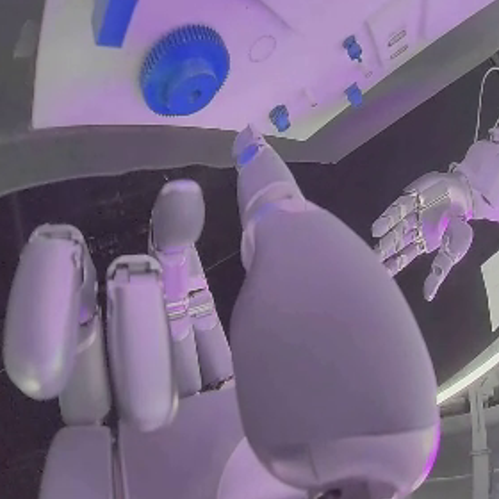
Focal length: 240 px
The true width of the blue gear at (188,68) is 2.3 inches.
By my estimate, the blue gear at (188,68) is 5.0 inches from the camera.
